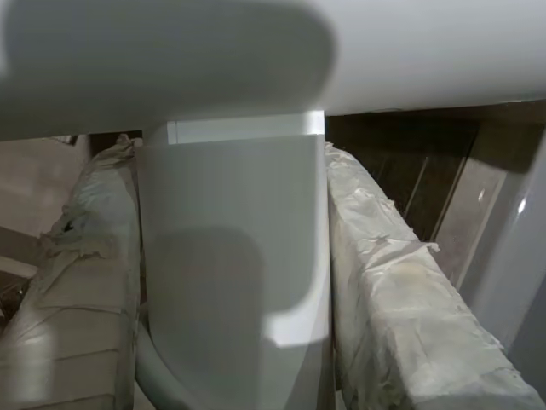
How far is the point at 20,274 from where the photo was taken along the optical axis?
0.654 m

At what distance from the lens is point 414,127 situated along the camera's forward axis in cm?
65.1

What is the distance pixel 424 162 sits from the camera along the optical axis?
24.35 inches

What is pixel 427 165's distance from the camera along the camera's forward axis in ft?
2.015

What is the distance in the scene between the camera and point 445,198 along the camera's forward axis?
57.8cm
